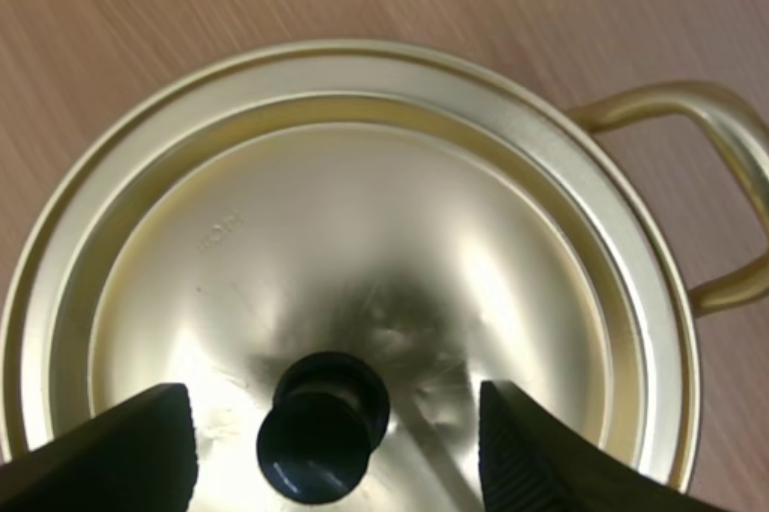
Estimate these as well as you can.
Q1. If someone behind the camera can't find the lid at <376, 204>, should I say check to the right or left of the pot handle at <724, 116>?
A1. left

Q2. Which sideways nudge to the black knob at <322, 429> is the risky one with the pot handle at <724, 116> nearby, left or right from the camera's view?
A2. right

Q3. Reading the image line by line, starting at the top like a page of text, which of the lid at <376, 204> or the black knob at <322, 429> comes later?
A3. the black knob

